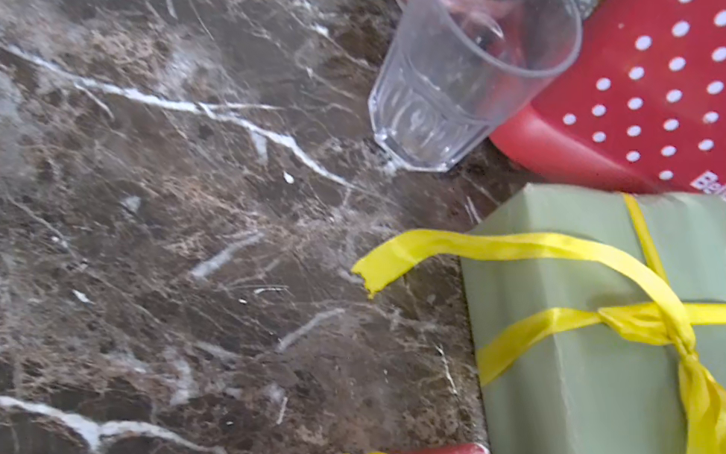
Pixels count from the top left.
**Question:** Say which is more distant from the camera: the spot at (38, 295) or the spot at (321, 307).
**Answer:** the spot at (321, 307)

**Question:** how far is it the spot at (420, 419) to the olive gift box at (587, 421)
I need it in m.
**Answer:** 0.077m

**Question:** Guess how far the olive gift box at (587, 421) is from the lens. I need it in m.
**Answer:** 0.210m

**Question:** i need the depth for the spot at (420, 419)
I need it in m.
**Answer:** 0.249m

**Question:** whether the spot at (141, 247) is farther from the viewer than the spot at (679, 157)
**Answer:** no

